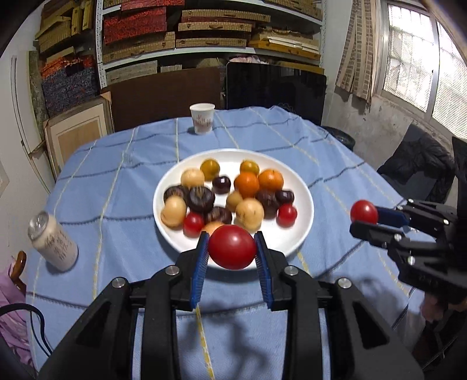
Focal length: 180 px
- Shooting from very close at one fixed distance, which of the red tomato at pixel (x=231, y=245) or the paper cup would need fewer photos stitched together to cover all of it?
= the red tomato
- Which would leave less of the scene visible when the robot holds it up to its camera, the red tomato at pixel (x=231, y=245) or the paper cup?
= the paper cup
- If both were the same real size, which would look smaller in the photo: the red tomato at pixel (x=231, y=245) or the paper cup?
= the paper cup
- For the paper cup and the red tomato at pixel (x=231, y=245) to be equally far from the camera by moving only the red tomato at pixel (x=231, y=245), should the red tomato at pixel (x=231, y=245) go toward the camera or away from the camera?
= away from the camera
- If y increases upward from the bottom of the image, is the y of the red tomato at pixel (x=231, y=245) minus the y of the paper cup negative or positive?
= negative
